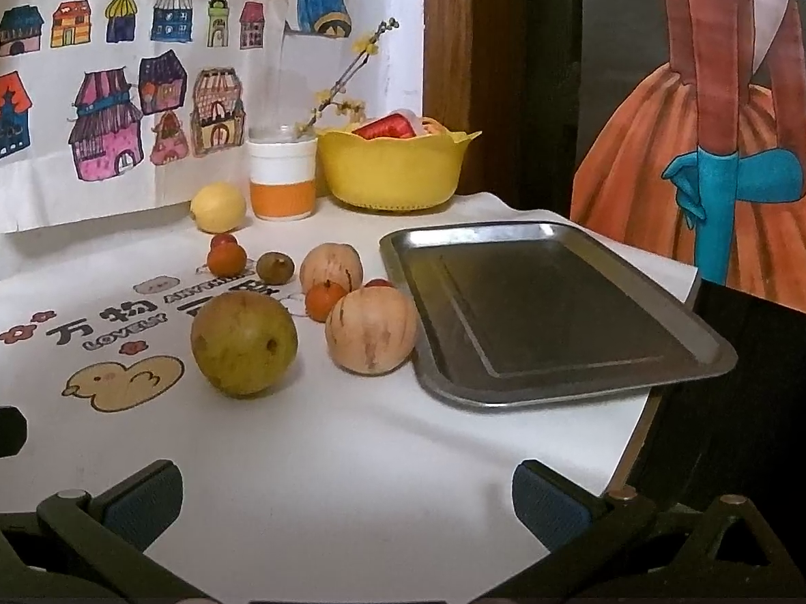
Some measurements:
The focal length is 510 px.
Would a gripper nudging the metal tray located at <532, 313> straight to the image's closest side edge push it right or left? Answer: Right
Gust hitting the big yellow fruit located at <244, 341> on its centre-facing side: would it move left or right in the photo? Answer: Left
